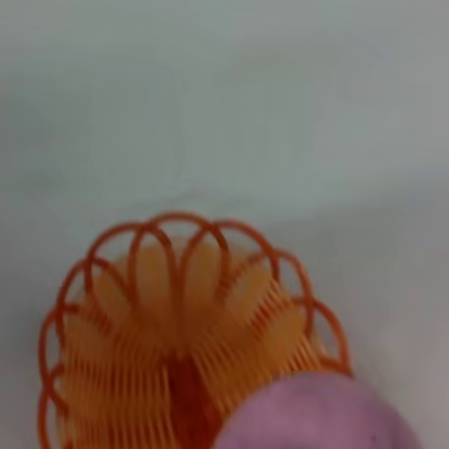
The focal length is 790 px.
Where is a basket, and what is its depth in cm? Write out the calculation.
Position in the image: (170, 330)
Edges: (41, 333), (343, 333)
Size in the image = 343 - 41 = 302 px
Physical size: about 13.2 cm
Depth = focal length * physical size / size in the image = 790 * 13.2 / 302 = 34.5 cm
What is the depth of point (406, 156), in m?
0.433
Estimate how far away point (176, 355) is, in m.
0.358
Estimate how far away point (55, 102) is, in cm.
47.1
